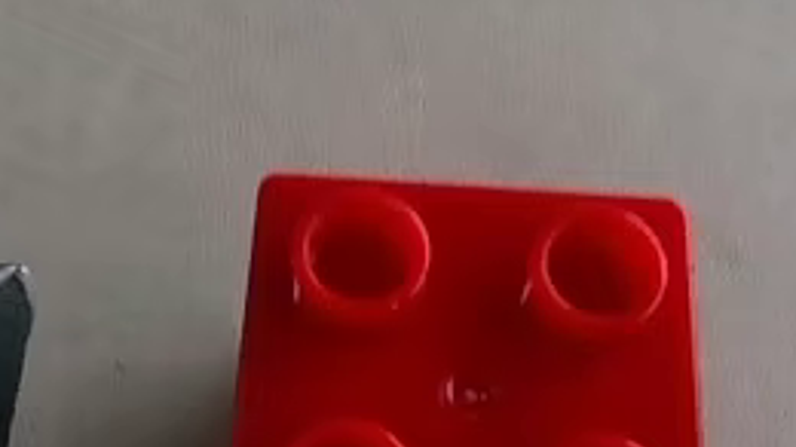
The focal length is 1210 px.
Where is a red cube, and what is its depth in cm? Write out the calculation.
Position in the image: (473, 445)
Opposite edges: (236, 418), (701, 442)
Apparent size = sqrt((701 - 236)^2 + (442 - 418)^2) = 466 px
True size ≈ 3.3 cm
Depth = focal length * true size / apparent size = 1210 * 3.3 / 466 = 8.6 cm
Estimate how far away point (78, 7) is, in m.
0.140
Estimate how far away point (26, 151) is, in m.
0.131
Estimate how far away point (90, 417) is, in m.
0.113
